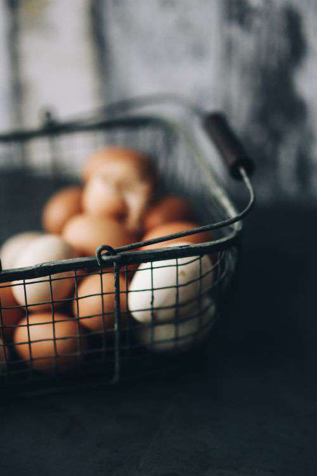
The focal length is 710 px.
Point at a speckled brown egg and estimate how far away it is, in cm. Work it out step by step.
Position in the image: (96, 233)
Edges: (62, 233), (137, 237)
Size in the image = sqrt((137 - 62)**2 + (237 - 233)**2) = 75 px
Real size ~ 5.4 cm
Depth = focal length * real size / size in the image = 710 * 5.4 / 75 = 51.1 cm
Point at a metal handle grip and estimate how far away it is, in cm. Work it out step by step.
Position in the image: (227, 144)
Edges: (209, 113), (248, 174)
Size in the image = sqrt((248 - 209)**2 + (174 - 113)**2) = 72 px
Real size ~ 5.1 cm
Depth = focal length * real size / size in the image = 710 * 5.1 / 72 = 50.3 cm
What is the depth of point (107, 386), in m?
0.47
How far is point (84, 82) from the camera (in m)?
0.68
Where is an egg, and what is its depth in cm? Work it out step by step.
Position in the image: (169, 287)
Edges: (129, 308), (212, 266)
Size in the image = sqrt((212 - 129)**2 + (308 - 266)**2) = 93 px
Real size ~ 5.9 cm
Depth = focal length * real size / size in the image = 710 * 5.9 / 93 = 45.0 cm
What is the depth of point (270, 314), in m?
0.53
